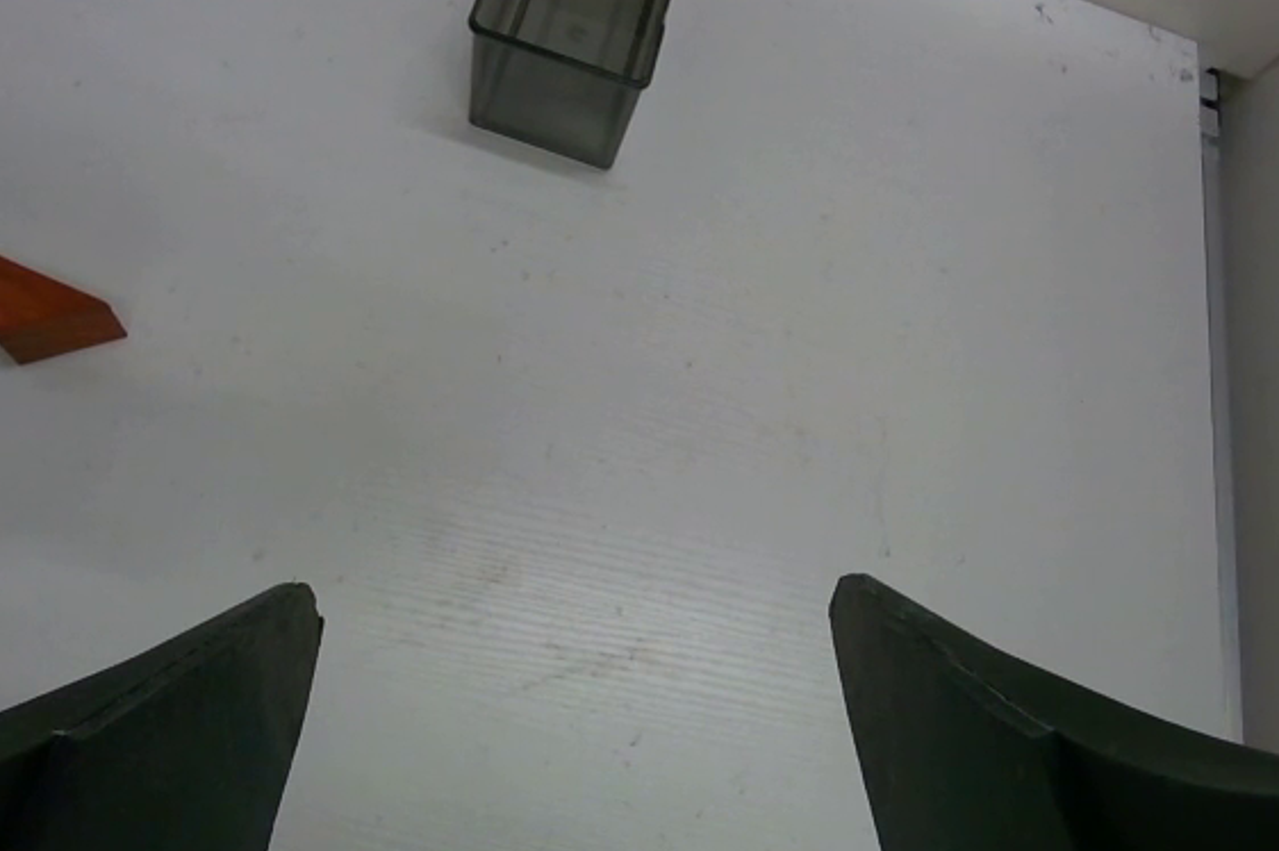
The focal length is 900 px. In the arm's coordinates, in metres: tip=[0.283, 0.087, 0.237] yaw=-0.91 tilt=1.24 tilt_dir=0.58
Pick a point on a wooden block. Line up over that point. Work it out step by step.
Wooden block: at (37, 317)
Spot straight below the gripper: (480, 727)
Error right in the picture ≈ -0.172 m
Error up in the picture ≈ 0.142 m
Picture right, in the arm's axes = (cos(yaw), sin(yaw)) = (cos(-0.91), sin(-0.91)) = (0.614, -0.790)
Picture up, in the arm's axes = (-sin(yaw), cos(yaw)) = (0.790, 0.614)
Move = error right * picture right + error up * picture up = -0.172 * (0.614, -0.790) + 0.142 * (0.790, 0.614) = (0.007, 0.223) m
Goal = tip + move = (0.283, 0.087) + (0.007, 0.223) = (0.290, 0.310) m
Length of the move = sqrt(0.007^2 + 0.223^2) = 0.223 m
Already lined up (within 0.02 m)? 0.223 >= 0.02, so no
